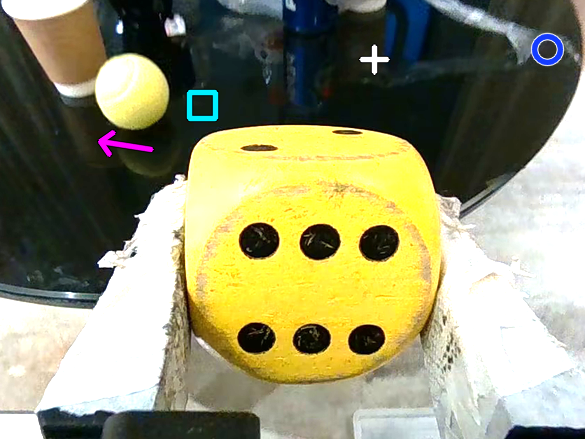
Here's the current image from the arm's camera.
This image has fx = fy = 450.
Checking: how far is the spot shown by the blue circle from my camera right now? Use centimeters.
~50.6 cm.
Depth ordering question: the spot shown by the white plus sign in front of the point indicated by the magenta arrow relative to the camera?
No.
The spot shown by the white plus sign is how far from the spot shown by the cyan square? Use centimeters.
~19.4 cm.
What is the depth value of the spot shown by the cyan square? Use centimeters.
~45.0 cm.
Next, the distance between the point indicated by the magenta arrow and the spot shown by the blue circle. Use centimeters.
~47.8 cm.
